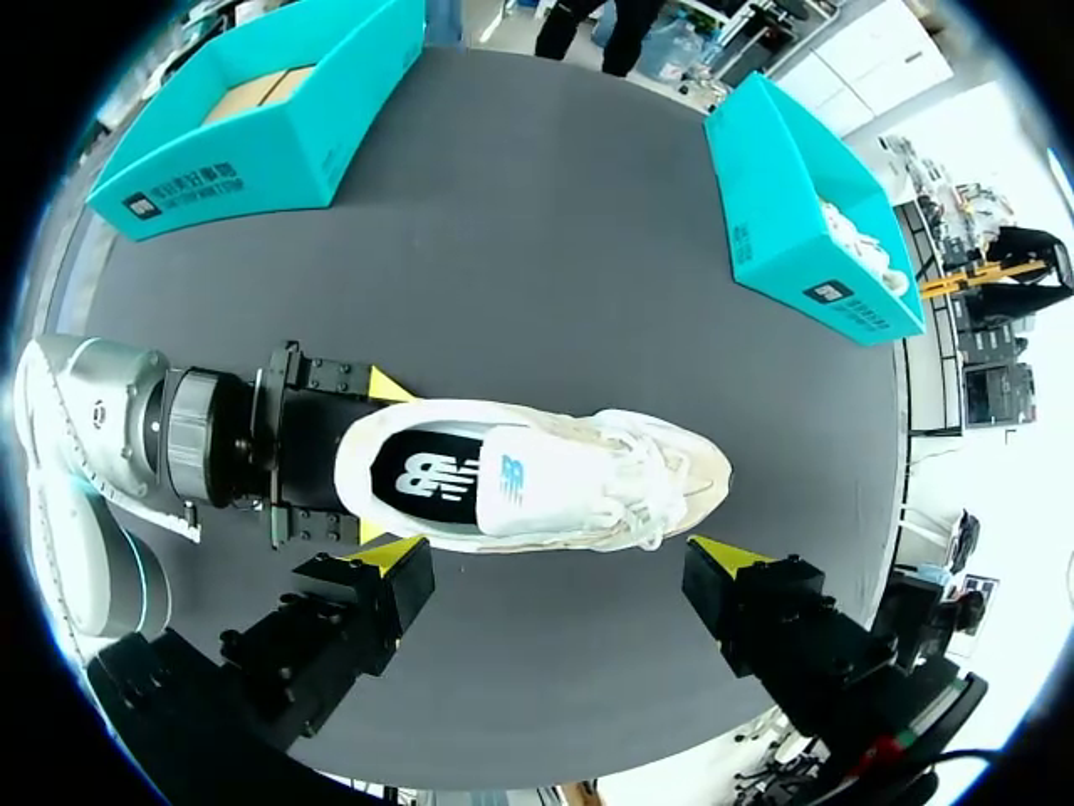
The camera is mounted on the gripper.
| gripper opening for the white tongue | 69 mm. |
